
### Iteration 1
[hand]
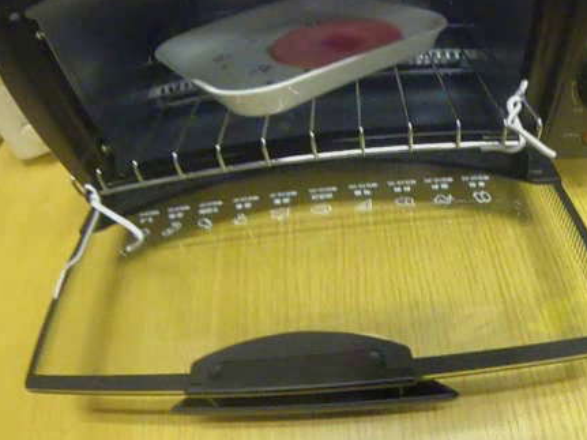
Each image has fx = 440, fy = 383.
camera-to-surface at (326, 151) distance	21.9cm
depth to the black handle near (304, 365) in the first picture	12.9cm

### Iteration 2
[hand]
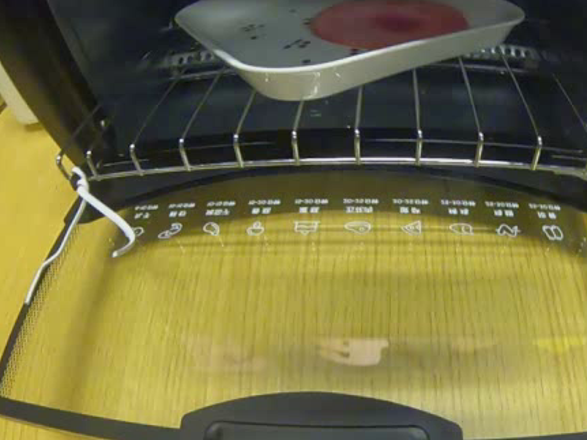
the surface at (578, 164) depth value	15.3cm
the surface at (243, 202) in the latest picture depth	22.8cm
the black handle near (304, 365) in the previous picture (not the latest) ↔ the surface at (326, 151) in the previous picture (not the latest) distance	12.8cm
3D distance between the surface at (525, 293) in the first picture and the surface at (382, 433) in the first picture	9.4cm
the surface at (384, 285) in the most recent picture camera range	17.2cm
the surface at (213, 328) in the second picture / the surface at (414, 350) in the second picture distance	8.2cm
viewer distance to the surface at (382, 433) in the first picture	14.0cm
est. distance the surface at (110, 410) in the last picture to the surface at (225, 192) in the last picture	13.7cm
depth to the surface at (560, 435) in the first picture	11.8cm
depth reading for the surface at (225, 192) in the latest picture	23.7cm
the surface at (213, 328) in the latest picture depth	17.5cm
